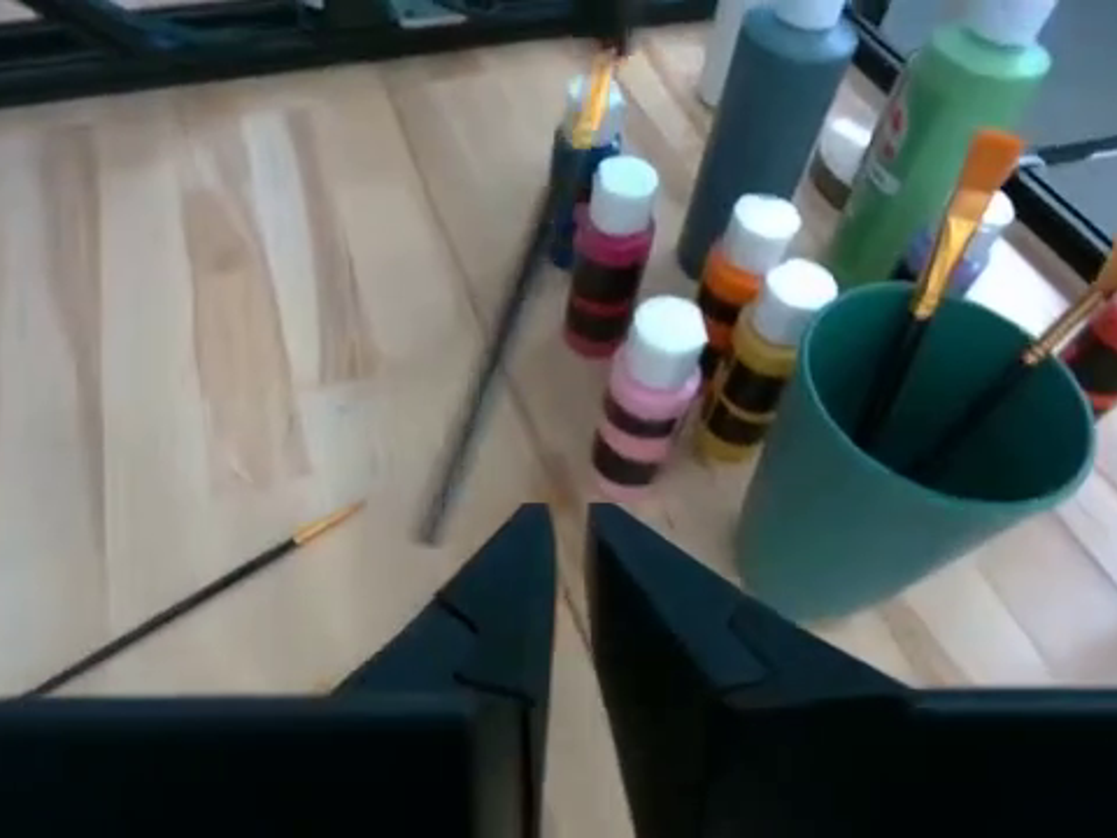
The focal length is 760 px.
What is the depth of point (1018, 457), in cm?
23.9
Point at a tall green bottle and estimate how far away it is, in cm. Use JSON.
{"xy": [973, 73], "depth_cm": 31.3}
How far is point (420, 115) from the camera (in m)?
0.50
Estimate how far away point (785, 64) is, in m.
0.32
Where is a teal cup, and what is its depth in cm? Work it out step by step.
Location: (850, 531)
Endpoints: (819, 317), (952, 559)
Apparent span = √((952 − 819)² + (559 − 317)²) = 276 px
Real span ≈ 8.4 cm
Depth = focal length × real span / apparent span = 760 × 8.4 / 276 = 23.1 cm
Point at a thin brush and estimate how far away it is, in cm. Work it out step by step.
Location: (994, 150)
Endpoints: (856, 428), (1004, 132)
Apparent span = √((1004 − 856)² + (428 − 132)²) = 331 px
Real span ≈ 10.4 cm
Depth = focal length × real span / apparent span = 760 × 10.4 / 331 = 23.9 cm
